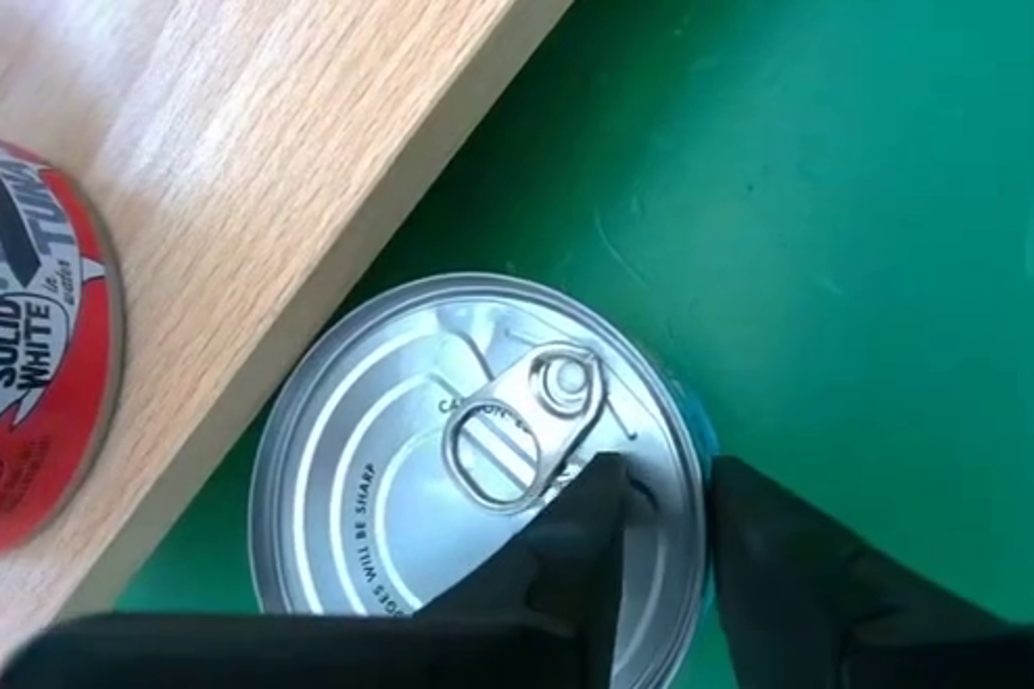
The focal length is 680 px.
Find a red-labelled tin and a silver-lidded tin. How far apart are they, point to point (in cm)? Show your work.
Red-labelled tin: at (3, 328), depth: about 10.1 cm
Silver-lidded tin: at (450, 497), depth: about 11.1 cm
Difference in the image plane: about 7.1 cm
Depth difference = 11.1 - 10.1 = 1.0 cm
Distance = sqrt(difference in the image plane^2 + depth difference^2) = sqrt(7.1^2 + 1.0^2) = 7.2 cm
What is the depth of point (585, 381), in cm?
10.5
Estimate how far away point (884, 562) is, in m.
0.072
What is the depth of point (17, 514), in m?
0.112
